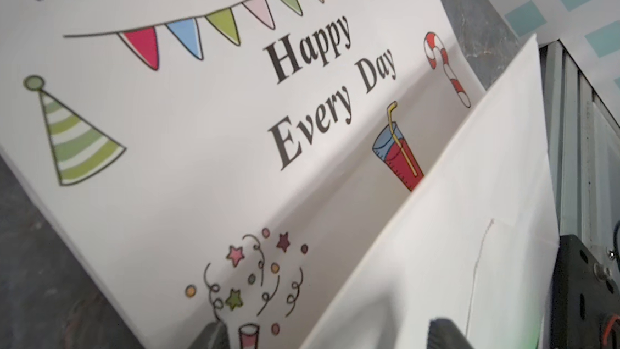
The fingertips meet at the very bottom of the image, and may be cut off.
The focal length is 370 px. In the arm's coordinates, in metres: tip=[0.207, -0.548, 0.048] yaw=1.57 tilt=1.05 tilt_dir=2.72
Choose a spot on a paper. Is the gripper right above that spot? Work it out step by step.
Paper: at (213, 84)
Spot straight below the gripper: (275, 343)
Gap right in the image ≈ -0.031 m
Gap up in the image ≈ 0.074 m
Image right, in the arm's axes = (cos(yaw), sin(yaw)) = (cos(1.57), sin(1.57)) = (0.001, 1.000)
Image up, in the arm's axes = (-sin(yaw), cos(yaw)) = (-1.000, 0.001)
Move = gap right × image right + gap up × image up = -0.031 × (0.001, 1.000) + 0.074 × (-1.000, 0.001) = (-0.074, -0.031) m
Target = tip + move = (0.207, -0.548) + (-0.074, -0.031) = (0.133, -0.579) m
Distance to move = √((-0.074)² + (-0.031)²) = 0.080 m
Lined up (within 0.02 m)? 0.080 ≥ 0.02, so no
